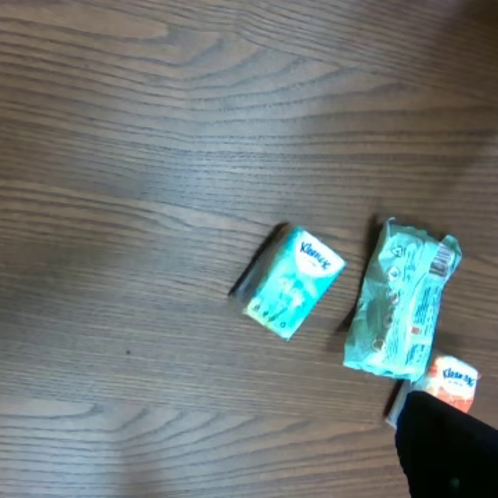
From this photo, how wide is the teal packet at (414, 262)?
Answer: 6.1cm
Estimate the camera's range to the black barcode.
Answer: 34.9cm
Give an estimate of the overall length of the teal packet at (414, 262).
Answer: 11.5cm
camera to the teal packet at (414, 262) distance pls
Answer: 34.3cm
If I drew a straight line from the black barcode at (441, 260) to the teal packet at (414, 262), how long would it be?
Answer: 2.6cm
